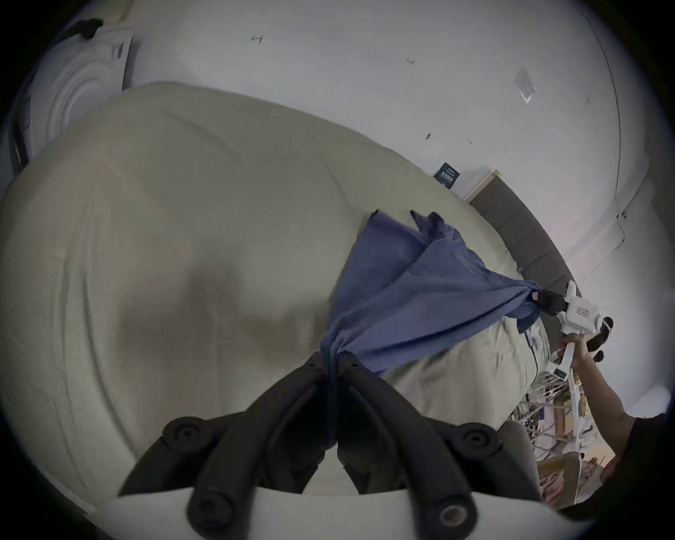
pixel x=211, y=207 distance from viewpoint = 203 mm.
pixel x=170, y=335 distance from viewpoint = 120 mm.
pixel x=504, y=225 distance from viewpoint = 949 mm.
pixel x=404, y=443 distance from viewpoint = 44 mm.
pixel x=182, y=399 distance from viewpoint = 100 mm.
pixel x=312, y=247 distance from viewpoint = 244 mm.
